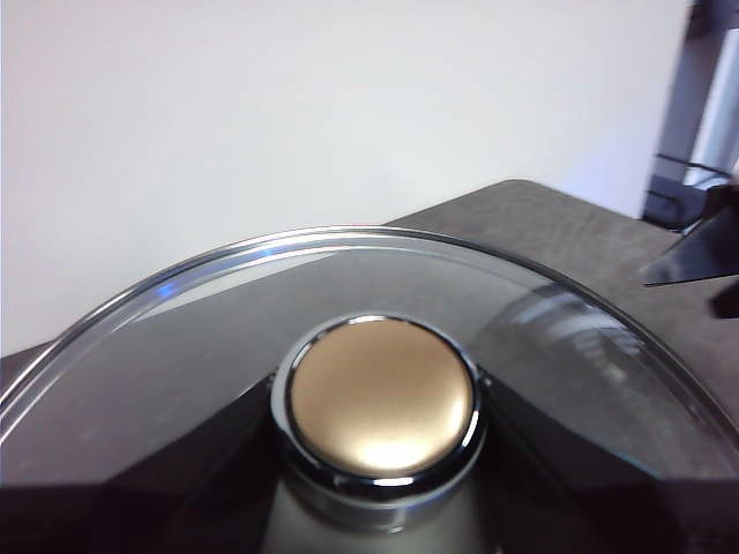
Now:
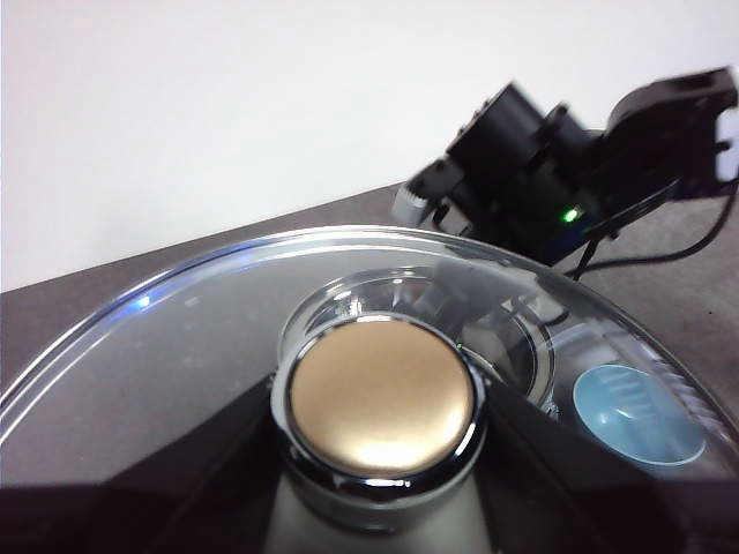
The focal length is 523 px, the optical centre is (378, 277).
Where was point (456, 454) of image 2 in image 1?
moved
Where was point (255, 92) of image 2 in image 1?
[154, 168]
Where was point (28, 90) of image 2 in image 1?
out of view
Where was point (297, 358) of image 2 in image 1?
moved
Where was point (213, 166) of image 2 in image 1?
[107, 251]
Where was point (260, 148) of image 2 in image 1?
[163, 227]
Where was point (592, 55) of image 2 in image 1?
[507, 115]
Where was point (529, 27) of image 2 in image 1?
[445, 89]
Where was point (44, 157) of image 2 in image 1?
out of view
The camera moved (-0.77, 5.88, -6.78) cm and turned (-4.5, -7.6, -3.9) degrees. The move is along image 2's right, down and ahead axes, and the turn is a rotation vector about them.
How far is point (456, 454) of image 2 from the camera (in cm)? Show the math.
In image 1: it moved, so can't triangulate
Estimated depth ≈ 9.1 cm
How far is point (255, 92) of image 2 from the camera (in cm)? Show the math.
In image 1: (154, 168)
Lens distortion: small
Without the rotation = (154, 168) rotated by (4.5, 7.6, 3.9) degrees = (237, 118)
Disparity in y = 118 - 92 = 26 px
Pixels from centre = 118 - 277 = -159 px
Depth = (focal length × move down - pixels from centre × move ahead) / disparity = (523 × 5.88 - (-159) × (-6.78)) / 26 = (3075.24 - 1078.02) / 26 = 1997.22 / 26 = 76.8 cm
